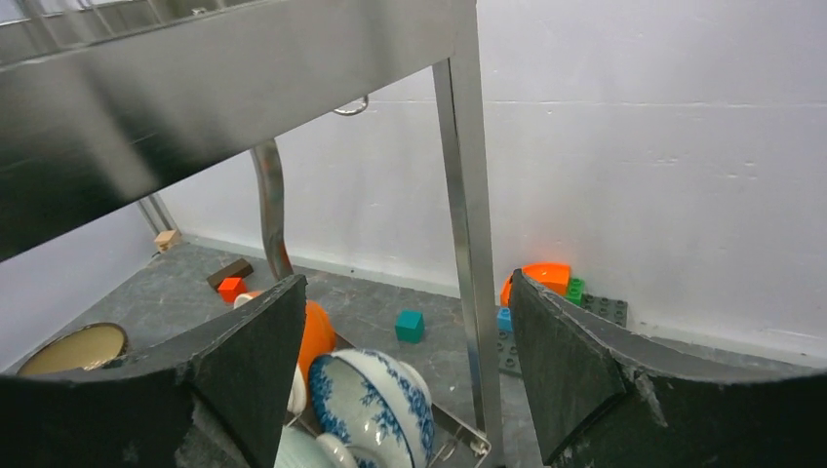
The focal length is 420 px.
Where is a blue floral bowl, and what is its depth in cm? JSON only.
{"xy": [369, 389], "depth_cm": 26.2}
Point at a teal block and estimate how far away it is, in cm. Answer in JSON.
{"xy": [412, 321], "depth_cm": 47.4}
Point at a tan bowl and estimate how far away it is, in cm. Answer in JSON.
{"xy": [93, 345], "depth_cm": 46.7}
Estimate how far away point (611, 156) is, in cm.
38.7
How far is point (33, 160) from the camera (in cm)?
9.4
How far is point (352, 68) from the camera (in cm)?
13.3
